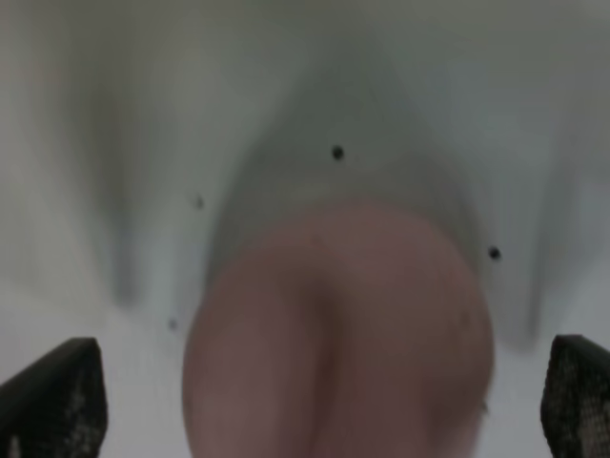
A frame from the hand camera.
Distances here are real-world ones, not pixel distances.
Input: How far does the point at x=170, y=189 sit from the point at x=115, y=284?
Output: 0.03 m.
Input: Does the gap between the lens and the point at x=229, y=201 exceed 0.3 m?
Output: No.
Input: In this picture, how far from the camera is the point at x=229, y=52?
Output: 0.13 m.
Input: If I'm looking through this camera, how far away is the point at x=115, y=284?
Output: 0.15 m.
